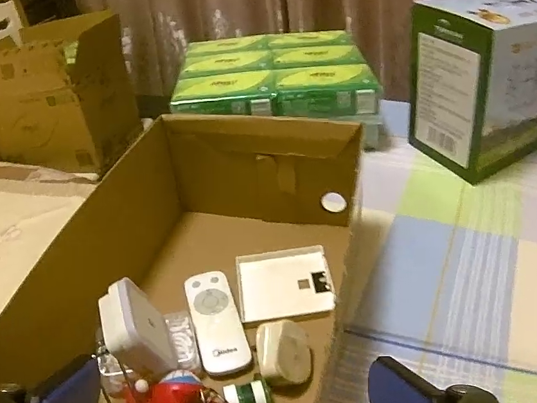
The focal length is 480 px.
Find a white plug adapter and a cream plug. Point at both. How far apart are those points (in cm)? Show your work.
White plug adapter: pixel (132, 324), depth ≈ 32.9 cm
Cream plug: pixel (282, 349), depth ≈ 35.8 cm
Difference across the image ≈ 11.0 cm
Depth difference = 35.8 − 32.9 = 2.9 cm
Total distance = √(difference across the image² + depth difference²) = √(11.0² + 2.9²) = 11.4 cm
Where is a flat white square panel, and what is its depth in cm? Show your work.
Pixel: (284, 282)
Opposite edges: (238, 291), (331, 278)
Apparent size = √((331 − 238)² + (291 − 278)²) = 94 px
True size ≈ 9.0 cm
Distance = focal length × true size / apparent size = 480 × 9.0 / 94 = 46.0 cm
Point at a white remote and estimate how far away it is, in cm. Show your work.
Pixel: (216, 324)
Opposite edges: (194, 331), (239, 316)
Apparent size = √((239 − 194)² + (331 − 316)²) = 47 px
True size ≈ 4.2 cm
Distance = focal length × true size / apparent size = 480 × 4.2 / 47 = 42.9 cm
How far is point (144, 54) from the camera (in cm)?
181.6
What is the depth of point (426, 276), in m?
0.448
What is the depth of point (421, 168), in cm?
58.1
